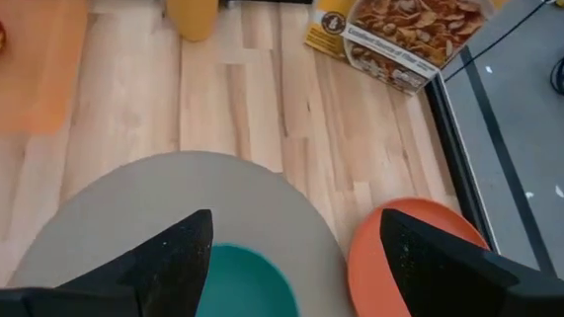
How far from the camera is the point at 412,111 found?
51.8 cm

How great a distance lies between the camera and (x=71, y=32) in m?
0.421

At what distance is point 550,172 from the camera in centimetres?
162.0

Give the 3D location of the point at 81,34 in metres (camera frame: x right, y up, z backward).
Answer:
(-0.289, 0.179, -0.451)

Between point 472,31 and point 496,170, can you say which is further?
point 496,170

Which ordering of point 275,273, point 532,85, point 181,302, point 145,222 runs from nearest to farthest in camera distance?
1. point 181,302
2. point 275,273
3. point 145,222
4. point 532,85

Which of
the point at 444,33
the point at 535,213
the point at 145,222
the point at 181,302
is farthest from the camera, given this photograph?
the point at 535,213

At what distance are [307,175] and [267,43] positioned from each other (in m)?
0.228

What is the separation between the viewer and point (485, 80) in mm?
1784

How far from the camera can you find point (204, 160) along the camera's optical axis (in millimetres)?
418

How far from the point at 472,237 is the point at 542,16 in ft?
8.039

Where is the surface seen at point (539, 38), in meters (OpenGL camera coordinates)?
(1.586, 0.740, -2.034)

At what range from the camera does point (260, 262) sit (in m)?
0.327

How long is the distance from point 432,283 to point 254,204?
0.337 metres

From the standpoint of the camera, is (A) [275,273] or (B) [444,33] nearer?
(A) [275,273]

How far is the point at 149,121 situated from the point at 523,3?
2639 millimetres

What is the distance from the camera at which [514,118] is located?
1.716m

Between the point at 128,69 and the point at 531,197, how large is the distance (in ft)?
5.904

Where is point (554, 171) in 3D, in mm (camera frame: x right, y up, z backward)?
(1355, -65, -1628)

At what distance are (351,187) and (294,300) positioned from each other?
186mm

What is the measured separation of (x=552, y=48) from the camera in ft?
6.605

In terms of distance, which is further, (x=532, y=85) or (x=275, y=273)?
(x=532, y=85)

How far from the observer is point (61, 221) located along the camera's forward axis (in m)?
0.356
